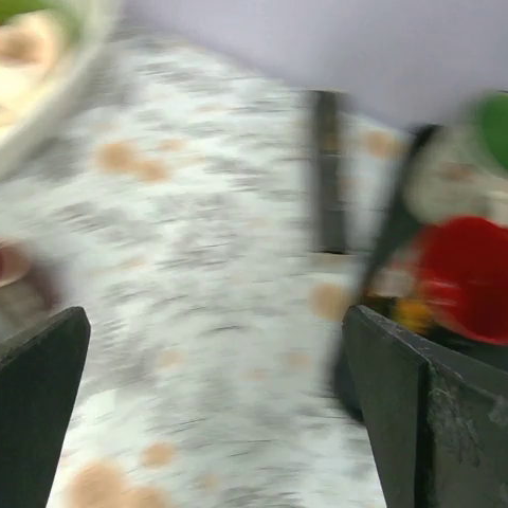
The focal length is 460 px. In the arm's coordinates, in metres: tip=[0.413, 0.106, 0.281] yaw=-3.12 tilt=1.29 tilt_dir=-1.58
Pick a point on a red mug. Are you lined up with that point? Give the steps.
Red mug: at (476, 277)
Spot straight below the gripper: (188, 404)
Gap right in the image ≈ 0.227 m
Gap up in the image ≈ 0.089 m
Image right, in the arm's axes = (cos(yaw), sin(yaw)) = (cos(-3.12), sin(-3.12)) = (-1.000, -0.022)
Image up, in the arm's axes = (-sin(yaw), cos(yaw)) = (0.022, -1.000)
Move = gap right × image right + gap up × image up = 0.227 × (-1.000, -0.022) + 0.089 × (0.022, -1.000) = (-0.225, -0.094) m
New position = tip + move = (0.413, 0.106) + (-0.225, -0.094) = (0.188, 0.012) m
Length of the move = √((-0.225)² + (-0.094)²) = 0.244 m
Lined up (within 0.02 m)? 0.244 ≥ 0.02, so no
